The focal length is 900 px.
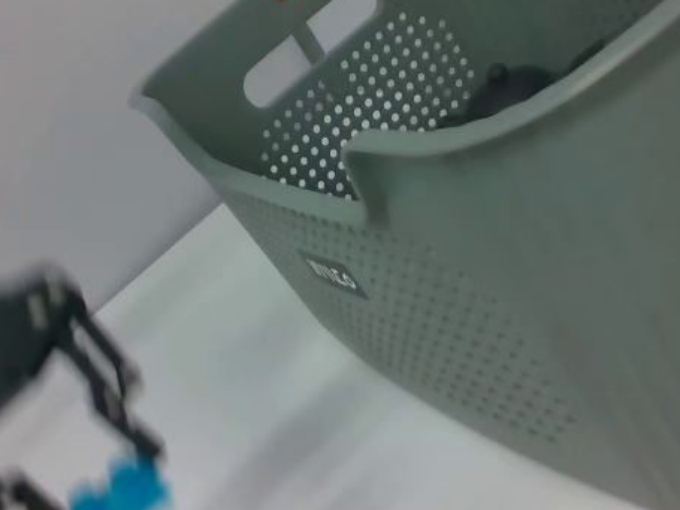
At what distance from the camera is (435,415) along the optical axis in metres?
0.46

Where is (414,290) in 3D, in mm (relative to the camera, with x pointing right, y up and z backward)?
(28, -14, -343)

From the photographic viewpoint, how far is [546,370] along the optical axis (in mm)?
308

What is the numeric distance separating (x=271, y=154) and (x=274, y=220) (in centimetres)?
15.3

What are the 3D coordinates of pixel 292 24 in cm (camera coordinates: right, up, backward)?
(-3.0, 14.5, -57.2)

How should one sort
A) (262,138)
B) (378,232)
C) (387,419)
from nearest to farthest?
(378,232)
(387,419)
(262,138)

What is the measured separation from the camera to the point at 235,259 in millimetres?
748

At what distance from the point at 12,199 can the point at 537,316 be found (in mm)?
618

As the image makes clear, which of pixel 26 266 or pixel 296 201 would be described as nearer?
pixel 296 201

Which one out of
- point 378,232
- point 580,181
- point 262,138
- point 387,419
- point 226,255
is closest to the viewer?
point 580,181

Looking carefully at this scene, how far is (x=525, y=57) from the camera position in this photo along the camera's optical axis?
0.61 m

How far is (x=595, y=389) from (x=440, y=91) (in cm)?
35.9

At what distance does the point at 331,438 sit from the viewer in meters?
0.50

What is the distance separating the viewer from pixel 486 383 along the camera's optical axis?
35.9 cm

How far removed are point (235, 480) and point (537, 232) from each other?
31.5 cm

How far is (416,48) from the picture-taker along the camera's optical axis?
2.007 ft

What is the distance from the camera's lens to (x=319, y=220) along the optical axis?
1.220 ft

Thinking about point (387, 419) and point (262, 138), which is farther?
point (262, 138)

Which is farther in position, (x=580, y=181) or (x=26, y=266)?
(x=26, y=266)

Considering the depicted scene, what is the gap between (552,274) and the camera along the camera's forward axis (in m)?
0.27

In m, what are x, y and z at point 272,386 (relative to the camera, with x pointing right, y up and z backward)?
(-0.042, -0.083, -0.569)

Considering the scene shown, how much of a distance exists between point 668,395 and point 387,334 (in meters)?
0.14

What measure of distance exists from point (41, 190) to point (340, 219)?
538 mm
